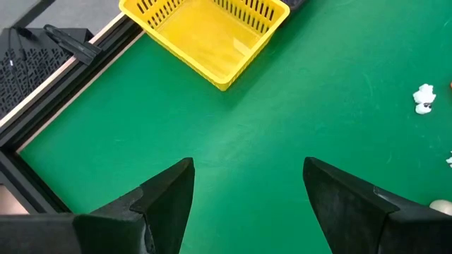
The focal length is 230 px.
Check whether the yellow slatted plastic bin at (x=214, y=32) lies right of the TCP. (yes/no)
No.
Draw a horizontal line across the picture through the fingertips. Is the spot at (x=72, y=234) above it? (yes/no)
No.
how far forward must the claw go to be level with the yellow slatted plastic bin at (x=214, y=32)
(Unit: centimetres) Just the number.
20.8
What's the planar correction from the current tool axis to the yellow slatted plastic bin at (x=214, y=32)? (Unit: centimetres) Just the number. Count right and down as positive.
-2.7, -7.2
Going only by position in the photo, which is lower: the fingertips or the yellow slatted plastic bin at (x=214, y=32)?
The fingertips.
